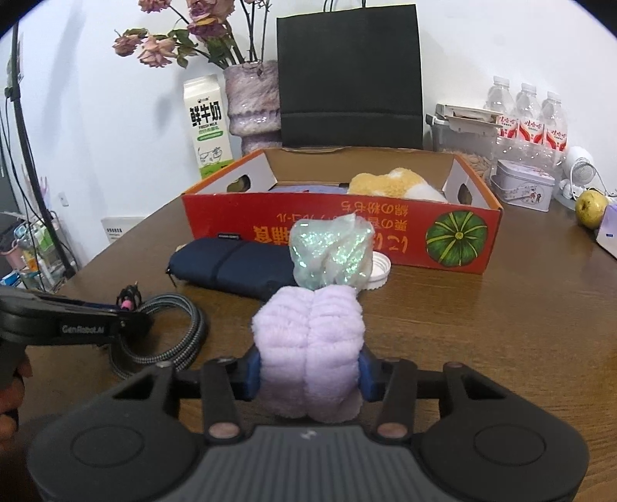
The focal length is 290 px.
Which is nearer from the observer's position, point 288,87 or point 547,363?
point 547,363

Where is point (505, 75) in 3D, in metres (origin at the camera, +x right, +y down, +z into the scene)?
(0.382, -0.396, 0.352)

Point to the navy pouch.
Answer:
(232, 262)

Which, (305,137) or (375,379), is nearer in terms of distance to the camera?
(375,379)

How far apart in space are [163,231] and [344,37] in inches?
16.94

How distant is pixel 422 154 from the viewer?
1.278 ft

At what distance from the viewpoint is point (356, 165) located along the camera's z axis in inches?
17.07

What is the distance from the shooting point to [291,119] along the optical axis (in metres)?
0.461

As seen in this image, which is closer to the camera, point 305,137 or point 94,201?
point 305,137

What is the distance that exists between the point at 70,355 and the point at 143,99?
77.8 cm

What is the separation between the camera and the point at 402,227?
0.241 meters

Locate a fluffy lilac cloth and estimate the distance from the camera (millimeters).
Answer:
(309, 331), 121 millimeters

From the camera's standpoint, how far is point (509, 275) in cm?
24.3

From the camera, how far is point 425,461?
45 mm

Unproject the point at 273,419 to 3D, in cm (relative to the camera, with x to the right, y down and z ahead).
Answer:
(-2.1, 7.9, 14.6)

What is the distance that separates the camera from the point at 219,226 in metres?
0.298

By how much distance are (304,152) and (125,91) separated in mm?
697

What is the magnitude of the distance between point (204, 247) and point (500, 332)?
0.273 meters

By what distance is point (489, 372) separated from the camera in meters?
0.162
